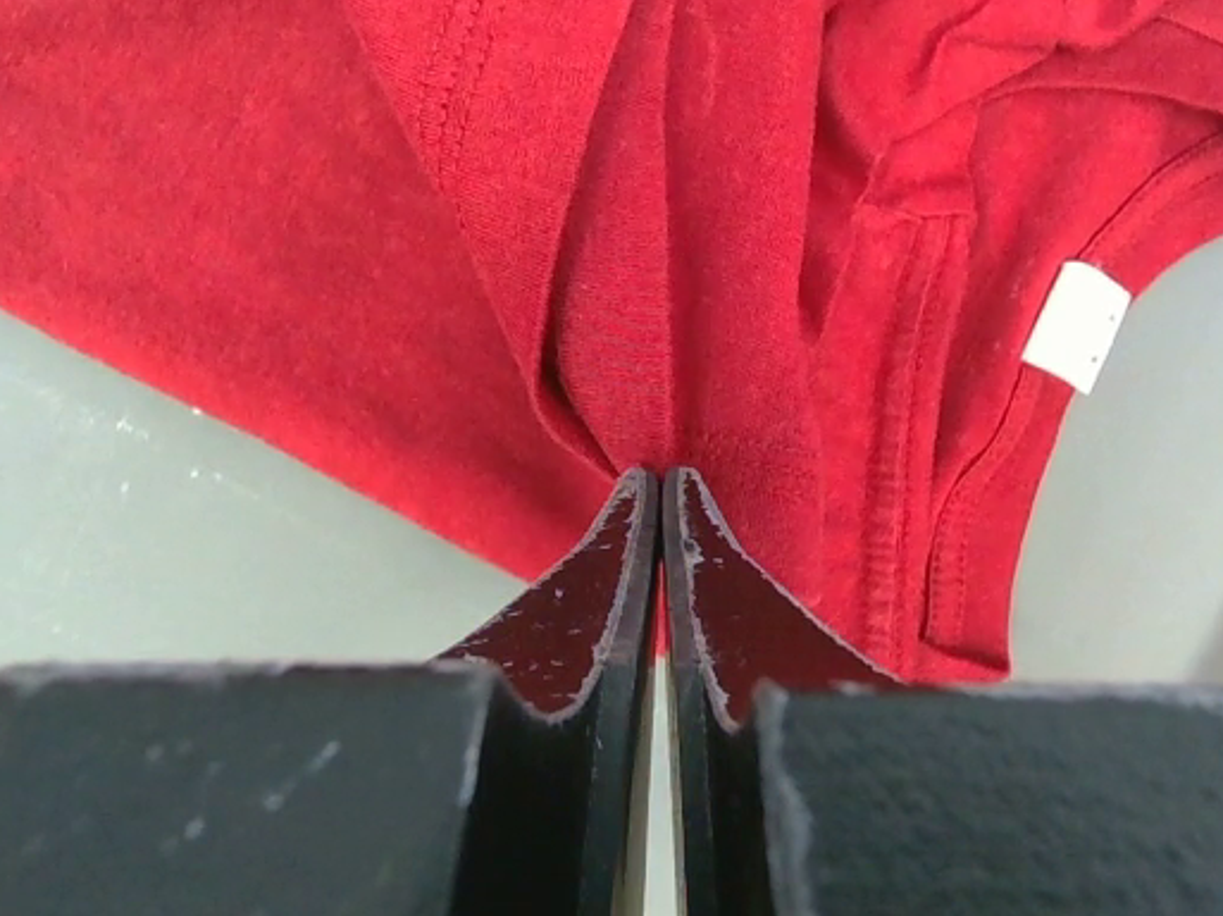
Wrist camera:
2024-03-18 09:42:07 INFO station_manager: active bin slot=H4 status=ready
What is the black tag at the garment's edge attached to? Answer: The tag is white, on the collar edge.
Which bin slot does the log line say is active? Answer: H4
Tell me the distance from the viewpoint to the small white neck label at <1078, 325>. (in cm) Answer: 21.7 cm
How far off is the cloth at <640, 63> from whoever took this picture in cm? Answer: 16.6 cm
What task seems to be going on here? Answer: Gripping or handling a garment, perhaps to fold it.
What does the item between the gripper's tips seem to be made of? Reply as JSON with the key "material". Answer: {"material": "fabric"}
